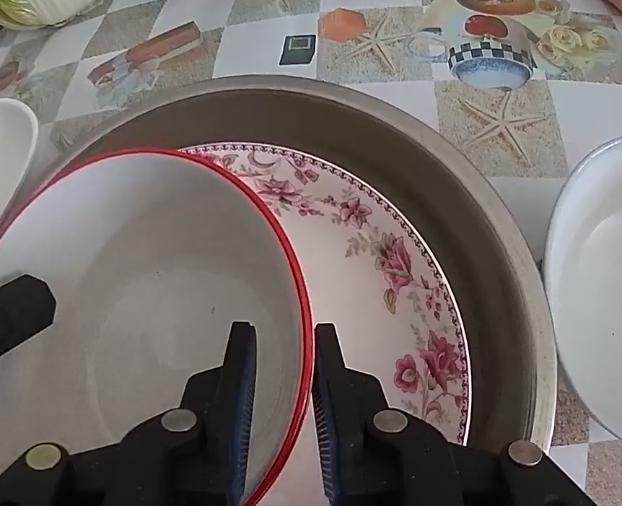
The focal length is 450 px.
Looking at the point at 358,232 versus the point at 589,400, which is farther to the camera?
the point at 358,232

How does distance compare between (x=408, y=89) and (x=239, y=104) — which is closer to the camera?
(x=239, y=104)

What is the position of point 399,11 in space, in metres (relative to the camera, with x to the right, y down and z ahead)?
(0.058, -0.149, 0.244)

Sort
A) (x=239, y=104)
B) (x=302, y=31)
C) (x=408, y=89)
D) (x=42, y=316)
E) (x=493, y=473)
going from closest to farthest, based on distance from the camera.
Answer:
1. (x=493, y=473)
2. (x=42, y=316)
3. (x=239, y=104)
4. (x=408, y=89)
5. (x=302, y=31)

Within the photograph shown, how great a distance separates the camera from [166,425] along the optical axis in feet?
0.251

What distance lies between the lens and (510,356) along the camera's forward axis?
0.120m

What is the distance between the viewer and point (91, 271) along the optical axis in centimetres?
15.0

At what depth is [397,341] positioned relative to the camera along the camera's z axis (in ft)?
0.482

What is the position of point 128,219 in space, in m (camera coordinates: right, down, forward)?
(-0.063, -0.011, 0.144)

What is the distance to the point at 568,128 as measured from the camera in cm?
19.6

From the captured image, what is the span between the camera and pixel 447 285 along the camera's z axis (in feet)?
0.421

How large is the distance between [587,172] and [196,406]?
144 mm

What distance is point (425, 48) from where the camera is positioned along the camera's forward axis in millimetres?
231

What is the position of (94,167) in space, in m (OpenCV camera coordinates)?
(-0.069, -0.027, 0.129)

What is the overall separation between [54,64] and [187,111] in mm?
235

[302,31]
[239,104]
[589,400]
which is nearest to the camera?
[589,400]

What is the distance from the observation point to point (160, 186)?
136mm

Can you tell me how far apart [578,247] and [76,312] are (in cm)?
19.3

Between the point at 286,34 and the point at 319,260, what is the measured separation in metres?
0.168

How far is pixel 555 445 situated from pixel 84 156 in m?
0.243

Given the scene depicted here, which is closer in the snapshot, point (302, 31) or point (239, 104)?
point (239, 104)

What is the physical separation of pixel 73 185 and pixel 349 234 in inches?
3.83

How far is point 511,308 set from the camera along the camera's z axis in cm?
12.4
